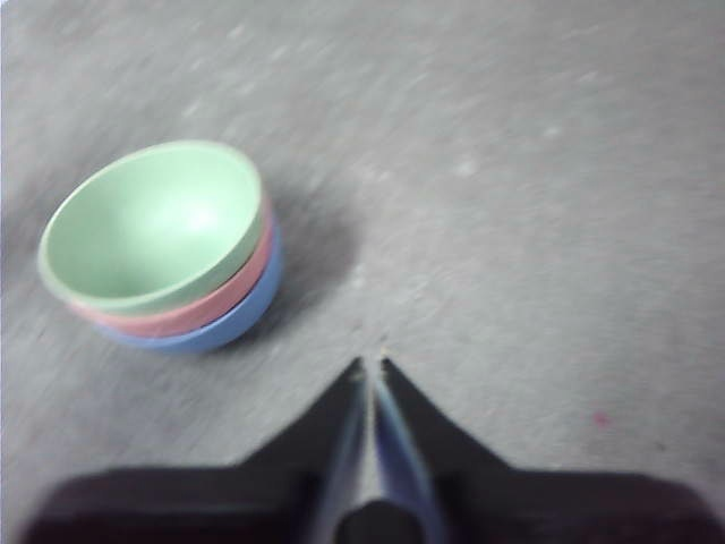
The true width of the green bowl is 148 mm.
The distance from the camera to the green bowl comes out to 419 mm.
